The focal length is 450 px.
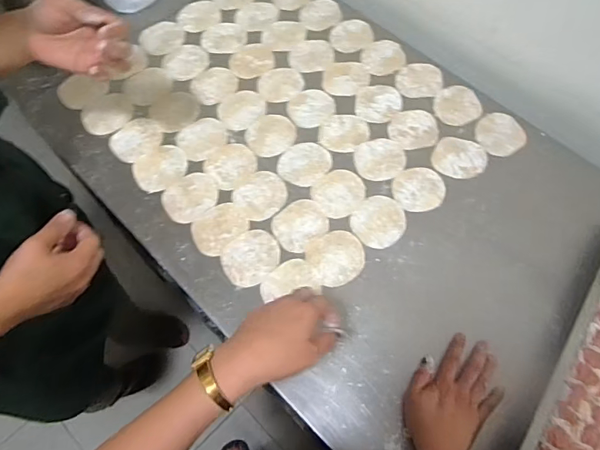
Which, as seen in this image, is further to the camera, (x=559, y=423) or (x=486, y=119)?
(x=486, y=119)

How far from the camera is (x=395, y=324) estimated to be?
2.023ft

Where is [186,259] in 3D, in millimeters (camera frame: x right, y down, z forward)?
(-163, 49, 649)

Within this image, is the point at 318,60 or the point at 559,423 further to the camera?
the point at 318,60

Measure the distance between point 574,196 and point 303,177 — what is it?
406 mm

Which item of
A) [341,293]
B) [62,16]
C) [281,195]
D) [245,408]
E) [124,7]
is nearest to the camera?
[62,16]

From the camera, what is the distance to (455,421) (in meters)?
0.534

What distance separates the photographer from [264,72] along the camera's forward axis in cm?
80.7

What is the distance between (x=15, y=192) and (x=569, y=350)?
28.74 inches

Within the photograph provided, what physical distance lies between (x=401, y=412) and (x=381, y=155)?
0.384 m

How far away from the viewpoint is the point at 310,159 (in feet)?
2.382

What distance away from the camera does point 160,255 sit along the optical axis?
65.3 centimetres

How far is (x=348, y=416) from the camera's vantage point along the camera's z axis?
562 mm

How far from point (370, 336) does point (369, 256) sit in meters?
0.114

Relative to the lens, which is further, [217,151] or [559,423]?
[217,151]

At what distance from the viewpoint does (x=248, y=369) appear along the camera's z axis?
14.74 inches

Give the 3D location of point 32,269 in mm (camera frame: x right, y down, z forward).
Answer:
(-273, 45, 460)

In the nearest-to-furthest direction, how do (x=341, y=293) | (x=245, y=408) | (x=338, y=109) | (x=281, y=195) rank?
(x=341, y=293) → (x=281, y=195) → (x=338, y=109) → (x=245, y=408)

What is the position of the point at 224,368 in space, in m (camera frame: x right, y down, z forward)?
(-0.062, 0.117, 0.368)

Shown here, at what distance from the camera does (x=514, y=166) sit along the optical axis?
714mm

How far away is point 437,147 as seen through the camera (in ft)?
2.417

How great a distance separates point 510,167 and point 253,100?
0.437 meters

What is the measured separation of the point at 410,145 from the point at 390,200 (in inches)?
4.45
